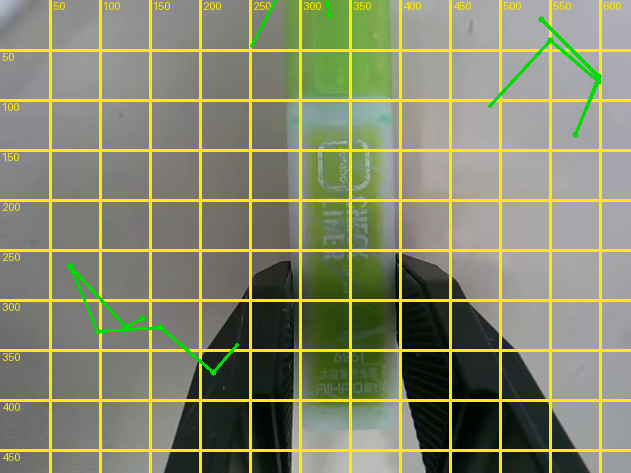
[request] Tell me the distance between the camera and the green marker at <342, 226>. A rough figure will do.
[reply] 0.08 meters
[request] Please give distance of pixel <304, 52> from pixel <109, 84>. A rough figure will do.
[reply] 0.05 meters
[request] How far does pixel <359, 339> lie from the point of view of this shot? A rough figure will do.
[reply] 0.08 meters
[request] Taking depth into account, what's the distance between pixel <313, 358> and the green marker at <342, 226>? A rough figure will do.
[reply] 0.03 meters
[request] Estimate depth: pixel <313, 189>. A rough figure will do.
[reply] 0.08 meters
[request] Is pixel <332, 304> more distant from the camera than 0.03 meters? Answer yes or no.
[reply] yes
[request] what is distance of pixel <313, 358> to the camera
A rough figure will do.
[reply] 0.09 meters
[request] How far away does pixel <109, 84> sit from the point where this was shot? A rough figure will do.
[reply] 0.10 meters
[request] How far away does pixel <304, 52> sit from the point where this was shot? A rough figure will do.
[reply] 0.08 meters
